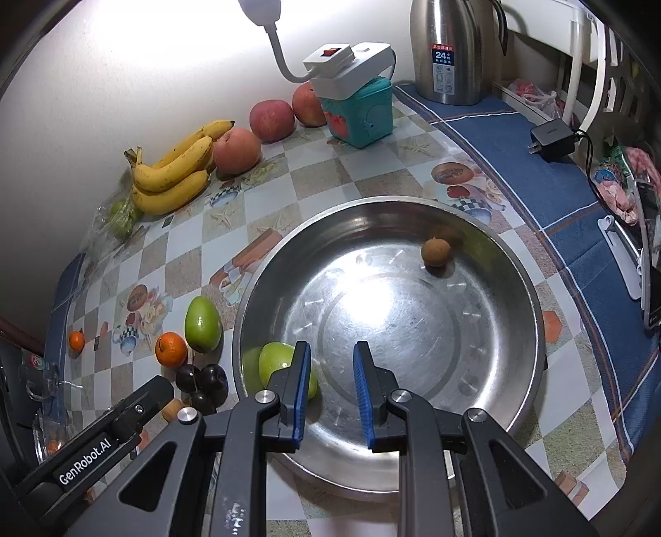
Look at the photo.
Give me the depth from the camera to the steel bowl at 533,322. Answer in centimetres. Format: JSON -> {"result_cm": 13.6}
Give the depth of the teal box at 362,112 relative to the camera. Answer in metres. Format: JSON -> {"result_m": 0.249}
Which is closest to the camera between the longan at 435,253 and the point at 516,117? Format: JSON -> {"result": "longan at 435,253"}
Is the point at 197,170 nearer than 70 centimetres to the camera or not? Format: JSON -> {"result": true}
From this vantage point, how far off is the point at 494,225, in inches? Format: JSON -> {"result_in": 8.2}
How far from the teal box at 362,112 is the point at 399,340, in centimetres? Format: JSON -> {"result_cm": 25.6}
